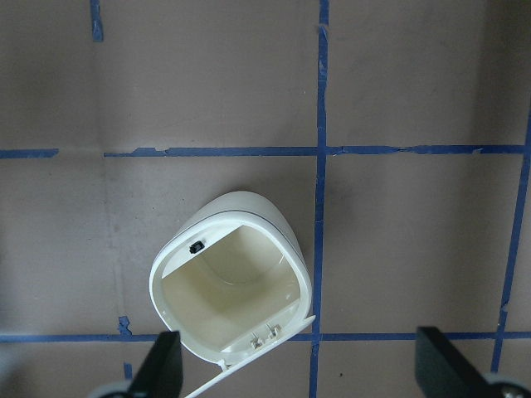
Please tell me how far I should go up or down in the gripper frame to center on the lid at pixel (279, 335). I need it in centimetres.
down 8.1
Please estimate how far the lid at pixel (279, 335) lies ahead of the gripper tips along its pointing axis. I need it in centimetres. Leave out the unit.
17.0
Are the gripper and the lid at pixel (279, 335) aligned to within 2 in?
no
